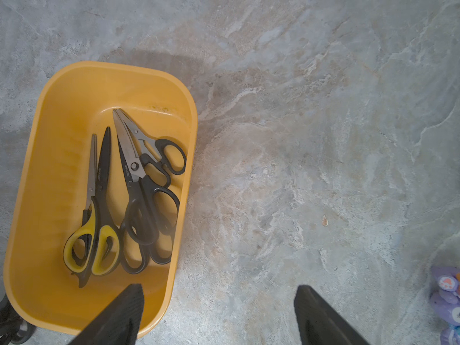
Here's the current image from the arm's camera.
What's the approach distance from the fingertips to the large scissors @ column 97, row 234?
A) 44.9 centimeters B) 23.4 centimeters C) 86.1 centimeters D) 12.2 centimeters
D) 12.2 centimeters

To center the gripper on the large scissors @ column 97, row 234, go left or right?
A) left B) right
A) left

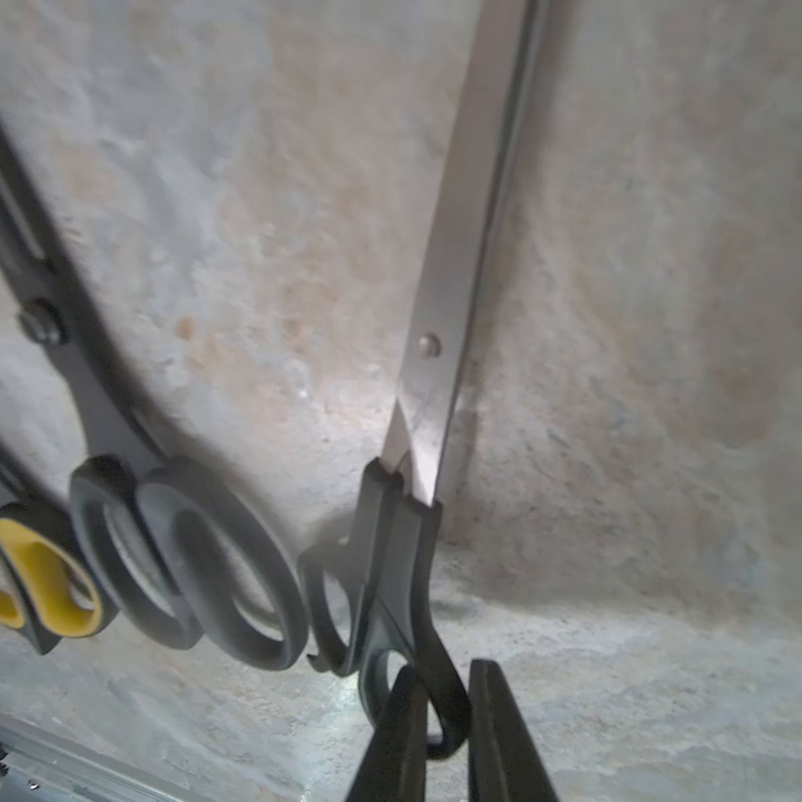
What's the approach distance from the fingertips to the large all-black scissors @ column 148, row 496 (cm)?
2.9 centimeters

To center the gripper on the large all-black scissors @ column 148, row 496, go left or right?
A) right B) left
B) left

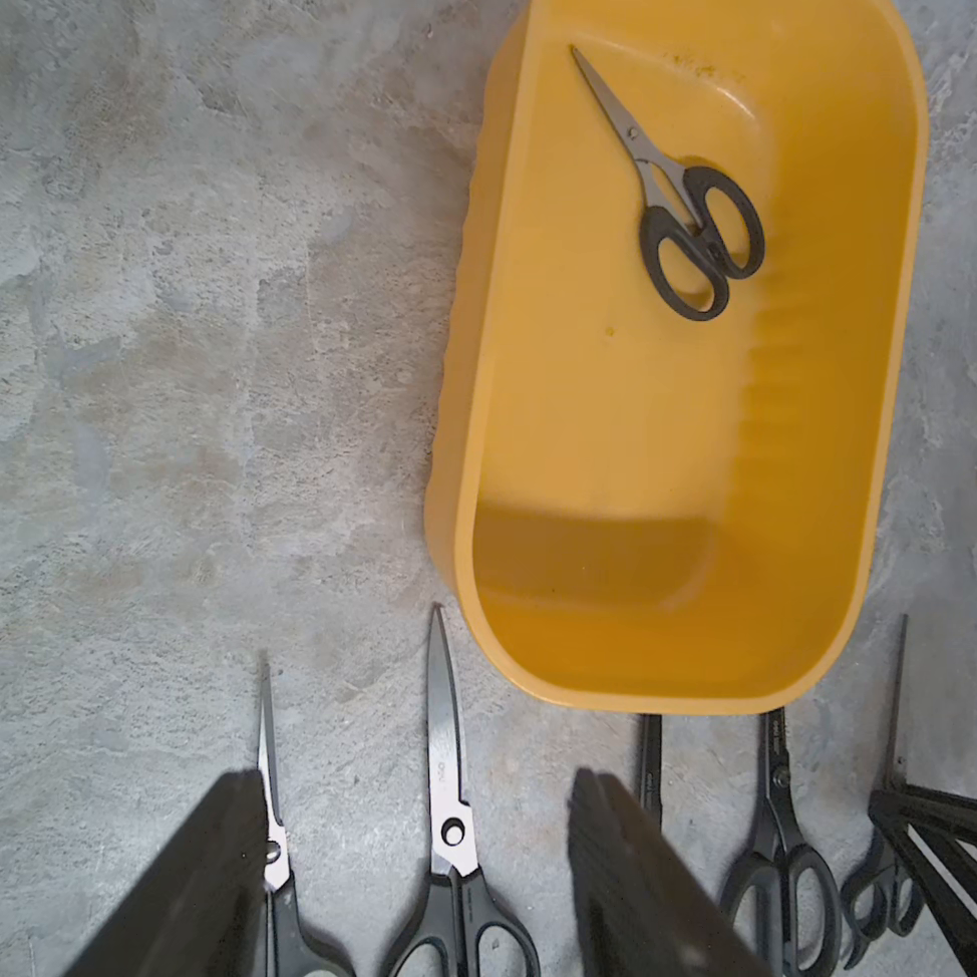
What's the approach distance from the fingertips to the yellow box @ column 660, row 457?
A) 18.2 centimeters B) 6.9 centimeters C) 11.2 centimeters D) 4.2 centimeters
A) 18.2 centimeters

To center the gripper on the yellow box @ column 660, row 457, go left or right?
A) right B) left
A) right

